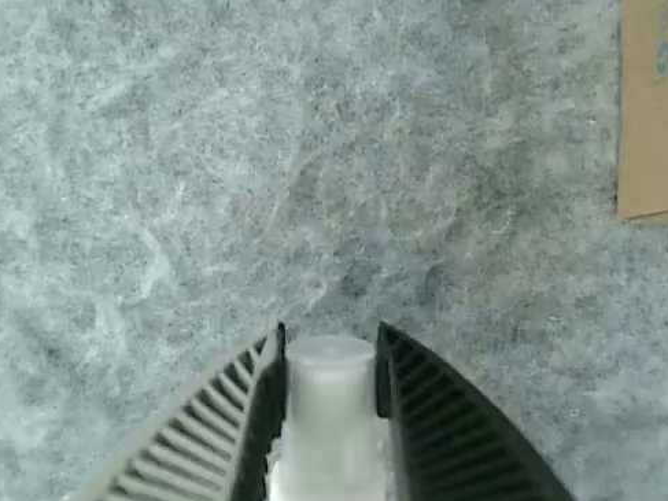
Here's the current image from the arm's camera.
How far away from the viewer does the surface at x=181, y=313 sit? Tell me briefly.
=> Estimated at 17.2 cm.
distance from the surface at x=397, y=147 to the surface at x=353, y=420? Tell me briefly.
=> They're about 8.4 cm apart.
What distance separates the surface at x=202, y=268 from the camera? Tell me briefly.
=> 17.4 cm, roughly.
Measure how far the surface at x=183, y=36 and the surface at x=181, y=313 are from each other. Tell me briefly.
=> 7.9 cm or so.
The surface at x=517, y=272 and the surface at x=353, y=420: which is further from the camera? Tell me briefly.
=> The surface at x=517, y=272 is the more distant one.
what is distance between the surface at x=202, y=268 and the surface at x=517, y=272
Tell me briefly.
=> Just about 8.8 cm.
How far does the camera sit from the surface at x=604, y=110? Tell me briefly.
=> Its depth is about 17.8 cm.
